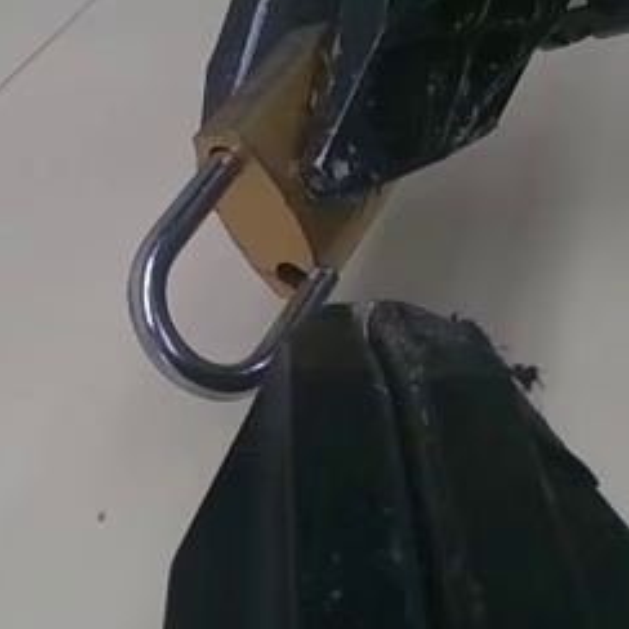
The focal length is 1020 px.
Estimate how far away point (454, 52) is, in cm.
12.0
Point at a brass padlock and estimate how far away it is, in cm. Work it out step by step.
Pixel: (295, 238)
Edges: (198, 174), (347, 261)
Size in the image = √((347 - 198)² + (261 - 174)²) = 173 px
Real size ≈ 1.9 cm
Depth = focal length · real size / size in the image = 1020 · 1.9 / 173 = 11.2 cm
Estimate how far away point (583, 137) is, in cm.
35.9
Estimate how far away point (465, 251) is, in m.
0.322
